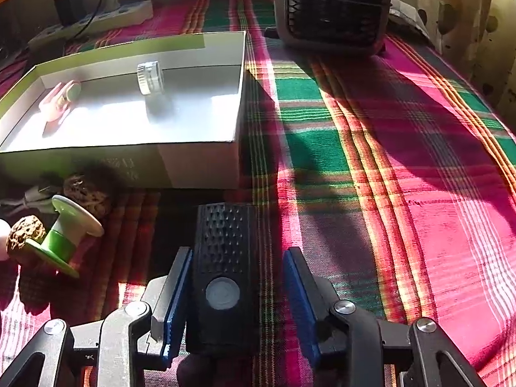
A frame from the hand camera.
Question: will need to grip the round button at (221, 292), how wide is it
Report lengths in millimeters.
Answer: approx. 13 mm

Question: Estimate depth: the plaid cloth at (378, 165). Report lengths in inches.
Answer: approx. 6.4 in

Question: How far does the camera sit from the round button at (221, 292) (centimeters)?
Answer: approx. 10.1 cm

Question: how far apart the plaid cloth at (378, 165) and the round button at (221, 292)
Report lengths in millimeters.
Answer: approx. 125 mm

